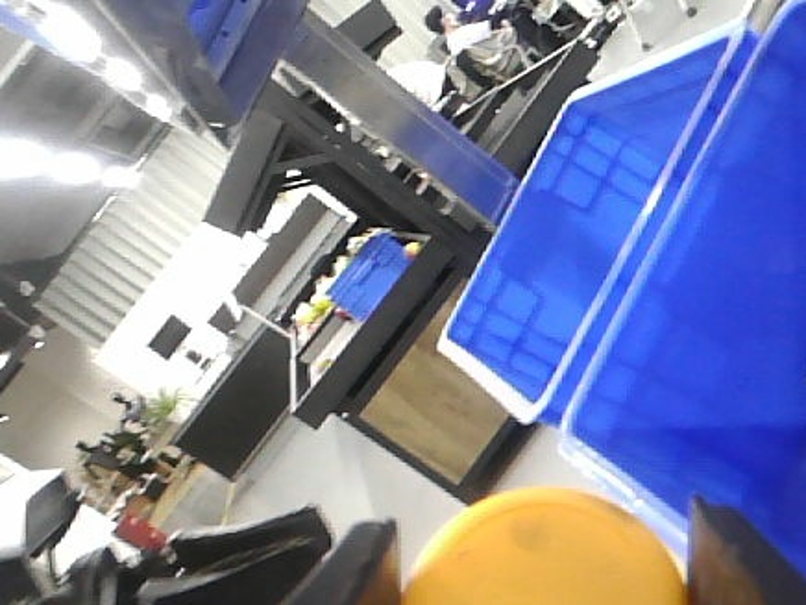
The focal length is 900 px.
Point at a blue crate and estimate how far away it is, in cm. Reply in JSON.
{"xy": [592, 198], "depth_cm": 102.2}
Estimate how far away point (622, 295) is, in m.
0.637
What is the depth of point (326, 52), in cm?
103.6
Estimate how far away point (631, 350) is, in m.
0.581
